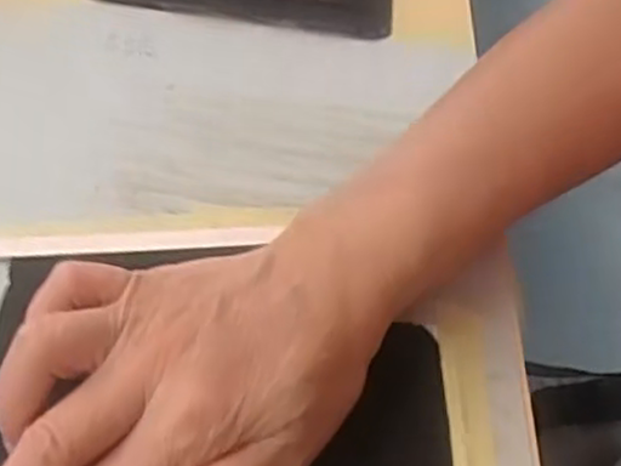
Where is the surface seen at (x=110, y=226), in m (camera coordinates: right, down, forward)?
(-0.085, -0.003, 0.368)

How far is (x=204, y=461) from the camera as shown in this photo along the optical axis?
27.8 cm

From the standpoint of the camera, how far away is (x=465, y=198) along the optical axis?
0.340 m

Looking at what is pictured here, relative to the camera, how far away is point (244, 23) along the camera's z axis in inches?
18.21

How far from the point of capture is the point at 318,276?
0.311 meters

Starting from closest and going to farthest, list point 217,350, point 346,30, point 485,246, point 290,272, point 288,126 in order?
point 217,350, point 290,272, point 485,246, point 288,126, point 346,30

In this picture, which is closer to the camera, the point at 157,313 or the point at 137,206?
the point at 157,313

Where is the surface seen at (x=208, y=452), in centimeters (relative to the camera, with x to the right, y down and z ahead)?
(-3.3, 6.9, 27.7)

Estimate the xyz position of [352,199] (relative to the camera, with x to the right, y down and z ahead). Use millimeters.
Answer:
(16, -13, 335)

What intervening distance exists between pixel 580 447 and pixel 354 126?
21.2 centimetres

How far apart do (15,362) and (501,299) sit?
19.6 centimetres

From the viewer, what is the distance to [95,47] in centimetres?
44.5

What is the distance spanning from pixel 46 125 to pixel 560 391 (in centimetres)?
31.0

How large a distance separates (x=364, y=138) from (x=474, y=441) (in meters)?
0.157

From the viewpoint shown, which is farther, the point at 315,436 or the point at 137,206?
the point at 137,206

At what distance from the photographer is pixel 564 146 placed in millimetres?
360

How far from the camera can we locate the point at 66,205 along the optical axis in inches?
14.70

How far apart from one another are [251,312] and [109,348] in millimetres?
49

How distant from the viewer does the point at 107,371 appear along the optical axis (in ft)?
0.919

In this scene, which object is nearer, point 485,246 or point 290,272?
point 290,272

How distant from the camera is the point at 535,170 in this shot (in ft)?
1.176

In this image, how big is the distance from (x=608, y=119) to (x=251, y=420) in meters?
0.196

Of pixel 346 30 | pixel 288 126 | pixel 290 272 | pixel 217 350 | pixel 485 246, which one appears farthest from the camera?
pixel 346 30
